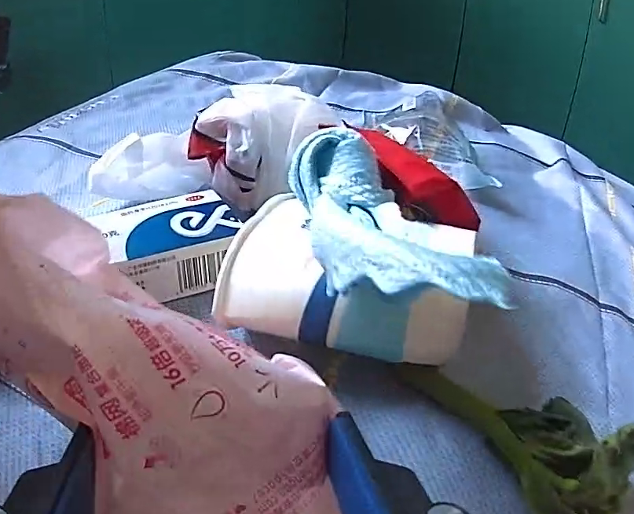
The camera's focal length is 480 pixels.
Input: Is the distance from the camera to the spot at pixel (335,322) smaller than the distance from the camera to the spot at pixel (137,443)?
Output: No.
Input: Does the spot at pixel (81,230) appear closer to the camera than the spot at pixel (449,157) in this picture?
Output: Yes.
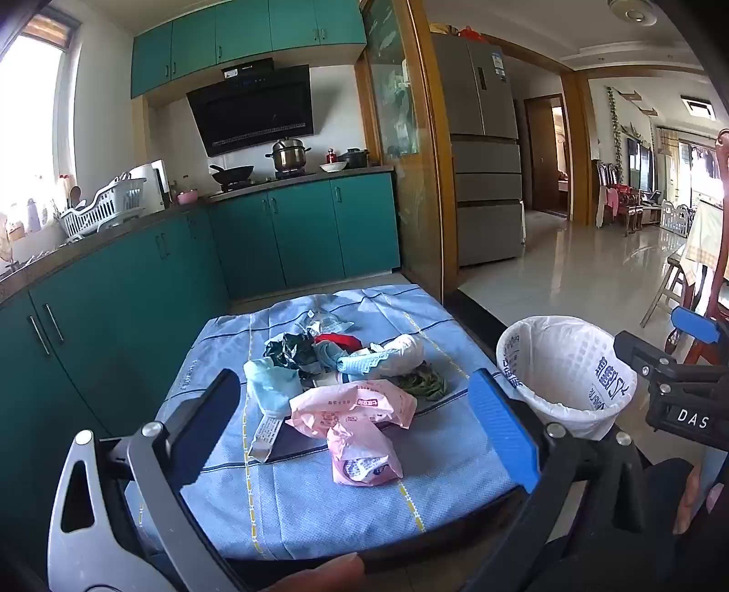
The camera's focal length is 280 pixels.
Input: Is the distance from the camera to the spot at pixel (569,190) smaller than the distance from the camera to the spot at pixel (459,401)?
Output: No.
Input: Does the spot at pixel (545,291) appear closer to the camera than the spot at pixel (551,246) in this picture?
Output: Yes.
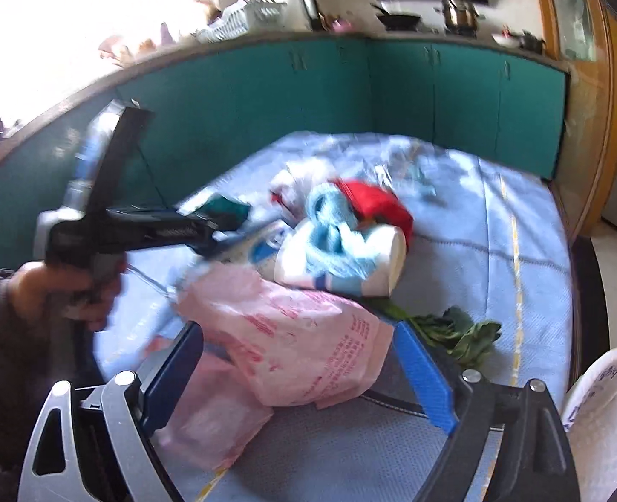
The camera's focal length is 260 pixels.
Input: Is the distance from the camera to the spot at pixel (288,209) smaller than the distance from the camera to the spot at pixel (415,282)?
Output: No.
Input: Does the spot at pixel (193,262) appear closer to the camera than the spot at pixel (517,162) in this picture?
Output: Yes.
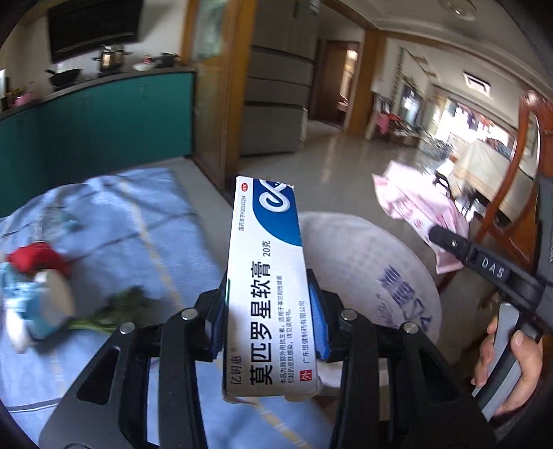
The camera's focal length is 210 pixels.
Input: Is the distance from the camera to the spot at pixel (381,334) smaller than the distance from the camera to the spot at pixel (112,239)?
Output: Yes.
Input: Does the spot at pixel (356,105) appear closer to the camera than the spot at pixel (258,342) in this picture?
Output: No.
